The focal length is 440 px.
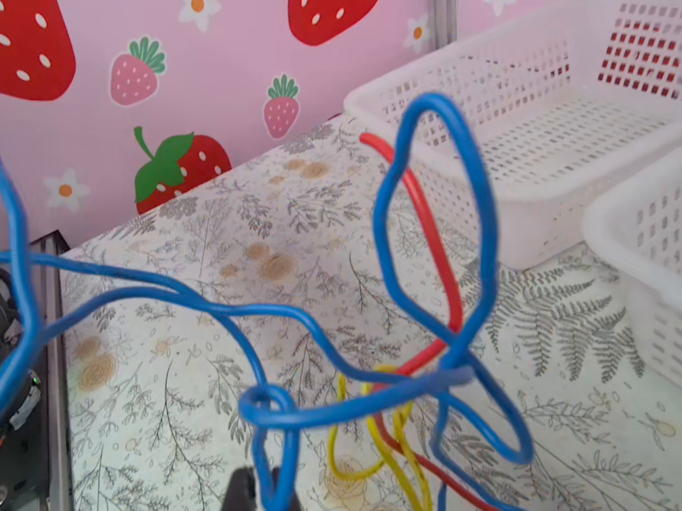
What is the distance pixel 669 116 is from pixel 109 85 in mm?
660

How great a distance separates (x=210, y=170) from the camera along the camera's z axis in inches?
27.51

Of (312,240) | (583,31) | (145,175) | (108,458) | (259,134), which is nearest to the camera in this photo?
(108,458)

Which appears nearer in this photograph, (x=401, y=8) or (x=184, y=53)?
(x=184, y=53)

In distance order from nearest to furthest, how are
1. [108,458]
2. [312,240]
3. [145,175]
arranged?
[108,458]
[312,240]
[145,175]

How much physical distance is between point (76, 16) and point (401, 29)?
0.524 meters

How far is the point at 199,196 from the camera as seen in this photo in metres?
0.606

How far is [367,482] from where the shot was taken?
29.3 centimetres

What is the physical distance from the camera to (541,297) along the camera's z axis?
1.262 feet

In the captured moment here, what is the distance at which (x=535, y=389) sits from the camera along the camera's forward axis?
328mm

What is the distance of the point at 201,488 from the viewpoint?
302mm

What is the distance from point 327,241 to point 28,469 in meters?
0.332

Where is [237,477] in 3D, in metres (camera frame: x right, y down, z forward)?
(-0.022, 0.042, 0.088)

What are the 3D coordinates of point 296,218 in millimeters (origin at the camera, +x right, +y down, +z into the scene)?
(-57, -41, 524)

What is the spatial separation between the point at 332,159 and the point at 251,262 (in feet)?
0.672

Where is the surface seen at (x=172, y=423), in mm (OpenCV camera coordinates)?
(-138, 127, 342)

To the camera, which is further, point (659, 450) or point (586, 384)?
point (586, 384)

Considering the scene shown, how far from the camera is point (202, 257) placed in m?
0.500

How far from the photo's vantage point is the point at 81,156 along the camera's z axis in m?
0.578

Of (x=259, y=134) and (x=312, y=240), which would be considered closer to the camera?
(x=312, y=240)

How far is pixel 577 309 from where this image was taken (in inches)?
14.63

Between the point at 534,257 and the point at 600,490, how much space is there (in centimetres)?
16.3

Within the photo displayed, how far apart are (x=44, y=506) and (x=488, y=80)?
0.594 metres
